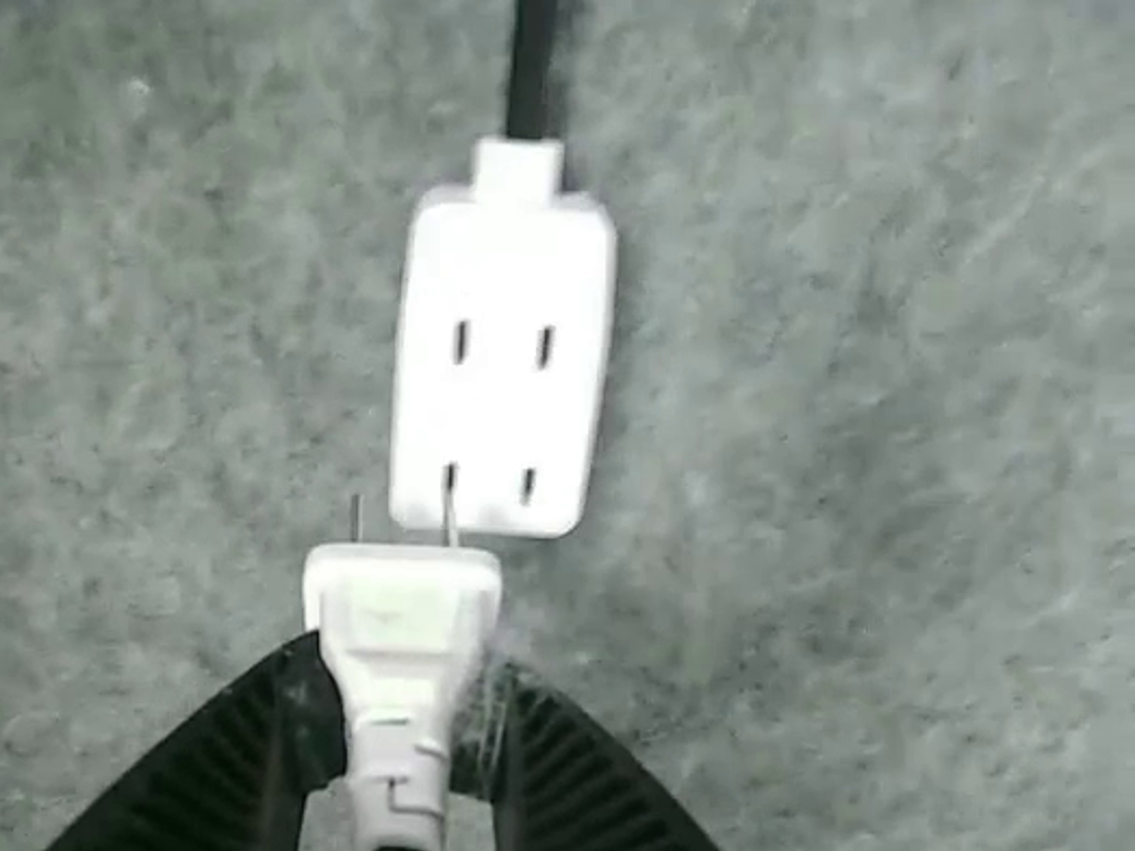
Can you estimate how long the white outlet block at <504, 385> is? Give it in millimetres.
62 mm
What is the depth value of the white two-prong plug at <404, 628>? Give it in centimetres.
12.3 cm
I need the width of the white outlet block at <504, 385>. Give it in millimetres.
33 mm
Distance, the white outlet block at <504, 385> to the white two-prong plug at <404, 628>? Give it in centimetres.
5.0 cm
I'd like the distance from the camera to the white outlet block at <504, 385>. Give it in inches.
6.1 in
